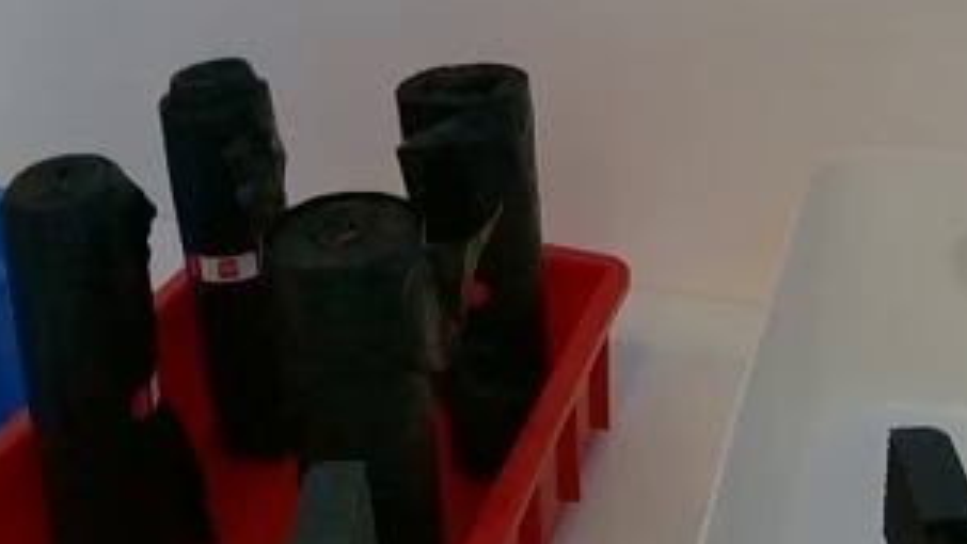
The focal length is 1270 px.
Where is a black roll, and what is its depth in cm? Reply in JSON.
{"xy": [126, 491], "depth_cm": 39.4}
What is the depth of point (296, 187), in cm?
67.8
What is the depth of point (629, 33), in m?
0.58
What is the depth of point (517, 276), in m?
0.46
